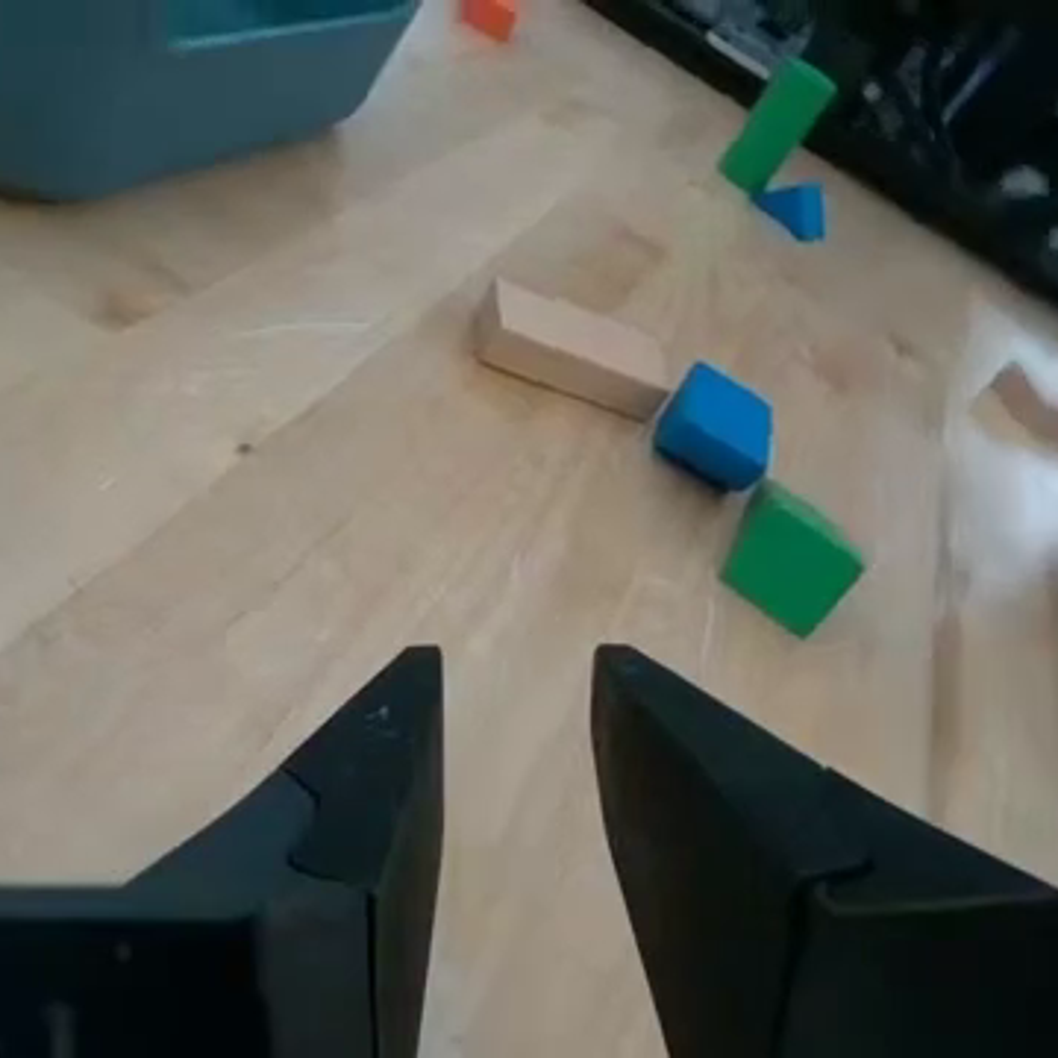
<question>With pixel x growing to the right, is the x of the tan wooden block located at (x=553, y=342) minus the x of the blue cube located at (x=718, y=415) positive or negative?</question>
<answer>Negative</answer>
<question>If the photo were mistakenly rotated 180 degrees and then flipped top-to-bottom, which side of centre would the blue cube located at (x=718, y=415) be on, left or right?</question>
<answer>Left</answer>
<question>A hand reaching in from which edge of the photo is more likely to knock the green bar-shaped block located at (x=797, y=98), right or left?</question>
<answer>Right</answer>
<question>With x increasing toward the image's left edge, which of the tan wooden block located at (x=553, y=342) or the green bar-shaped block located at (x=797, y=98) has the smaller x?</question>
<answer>The green bar-shaped block</answer>
